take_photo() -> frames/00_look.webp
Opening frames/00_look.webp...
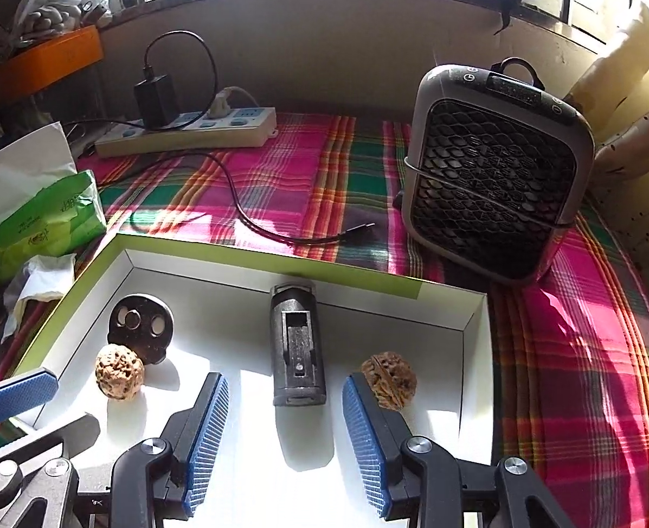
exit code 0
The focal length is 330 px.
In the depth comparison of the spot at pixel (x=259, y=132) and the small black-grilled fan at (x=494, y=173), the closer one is the small black-grilled fan at (x=494, y=173).
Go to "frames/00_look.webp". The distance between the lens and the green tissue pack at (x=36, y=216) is 0.219 meters.
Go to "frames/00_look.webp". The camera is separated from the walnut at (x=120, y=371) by 0.138 meters.
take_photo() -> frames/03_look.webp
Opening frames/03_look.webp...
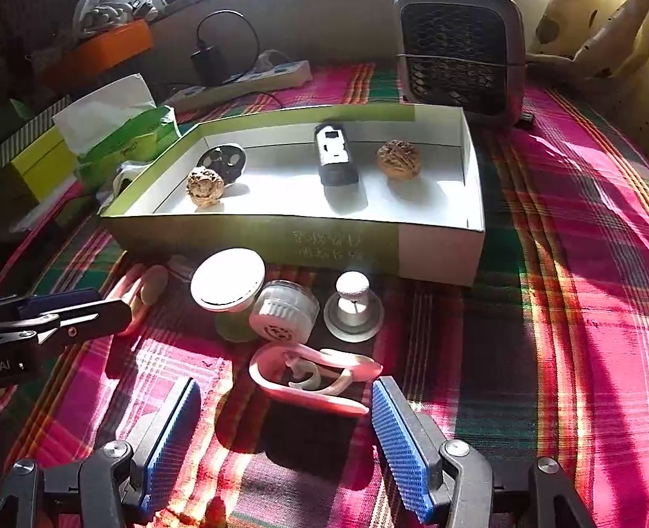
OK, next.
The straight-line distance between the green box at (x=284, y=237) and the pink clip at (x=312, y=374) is 0.068 meters.
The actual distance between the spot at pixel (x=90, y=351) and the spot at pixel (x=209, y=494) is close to 0.123 meters.
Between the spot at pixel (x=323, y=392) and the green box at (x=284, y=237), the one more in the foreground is the spot at pixel (x=323, y=392).
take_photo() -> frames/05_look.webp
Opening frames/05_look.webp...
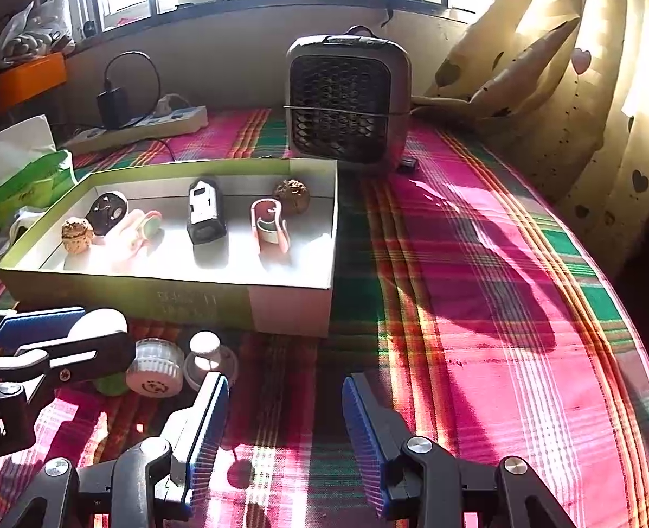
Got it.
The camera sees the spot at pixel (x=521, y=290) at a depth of 0.204 meters.
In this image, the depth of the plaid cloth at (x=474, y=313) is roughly 0.186 meters.
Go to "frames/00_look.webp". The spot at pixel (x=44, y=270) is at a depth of 0.198 meters.
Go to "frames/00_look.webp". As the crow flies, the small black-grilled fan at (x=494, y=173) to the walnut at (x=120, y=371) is 0.231 meters.
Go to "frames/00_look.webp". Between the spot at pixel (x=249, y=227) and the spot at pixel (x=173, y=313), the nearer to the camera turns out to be the spot at pixel (x=173, y=313).
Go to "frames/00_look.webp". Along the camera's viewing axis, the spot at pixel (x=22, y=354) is 0.164 meters out.
